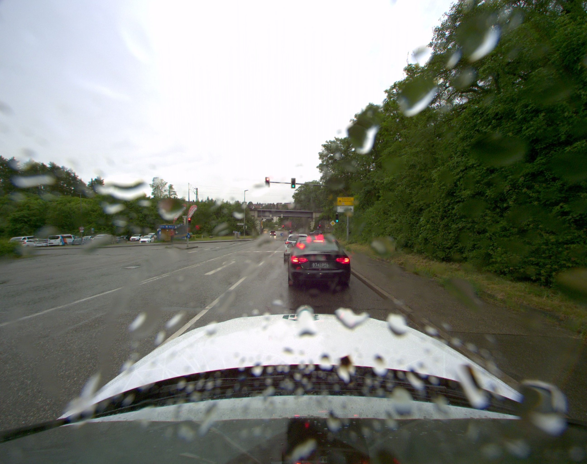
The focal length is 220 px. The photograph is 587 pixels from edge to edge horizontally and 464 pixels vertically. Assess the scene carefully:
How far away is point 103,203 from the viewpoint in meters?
61.1

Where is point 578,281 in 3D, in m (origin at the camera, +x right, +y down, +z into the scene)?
(5.32, 0.94, 4.15)

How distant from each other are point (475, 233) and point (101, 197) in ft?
267

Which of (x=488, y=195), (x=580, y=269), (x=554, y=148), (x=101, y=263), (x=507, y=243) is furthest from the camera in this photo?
(x=101, y=263)

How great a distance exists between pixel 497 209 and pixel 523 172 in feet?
4.36

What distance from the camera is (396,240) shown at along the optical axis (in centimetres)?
1151

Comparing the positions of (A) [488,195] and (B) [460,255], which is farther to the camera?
(B) [460,255]

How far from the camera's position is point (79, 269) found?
10131 mm

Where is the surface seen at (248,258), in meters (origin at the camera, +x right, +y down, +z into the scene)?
(-2.89, 1.60, 12.95)

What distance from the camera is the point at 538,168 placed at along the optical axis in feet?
15.4

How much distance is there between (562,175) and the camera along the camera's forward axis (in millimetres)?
4005

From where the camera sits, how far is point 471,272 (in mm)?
6422

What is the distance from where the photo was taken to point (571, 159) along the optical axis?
4.06 m

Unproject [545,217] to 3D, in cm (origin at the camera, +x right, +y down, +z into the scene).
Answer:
(628, -32, 557)

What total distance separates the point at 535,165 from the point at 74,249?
1809 inches

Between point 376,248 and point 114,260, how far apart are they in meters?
16.2

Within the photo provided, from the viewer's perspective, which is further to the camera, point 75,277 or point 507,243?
point 75,277

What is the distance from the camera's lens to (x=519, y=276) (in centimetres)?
555

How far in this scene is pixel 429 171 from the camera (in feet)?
31.7

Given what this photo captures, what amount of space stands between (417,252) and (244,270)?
7.85 metres

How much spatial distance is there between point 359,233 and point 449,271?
12.8 metres

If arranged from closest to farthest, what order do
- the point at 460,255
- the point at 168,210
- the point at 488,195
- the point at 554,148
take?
the point at 554,148 < the point at 488,195 < the point at 460,255 < the point at 168,210

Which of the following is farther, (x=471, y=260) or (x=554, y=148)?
(x=471, y=260)
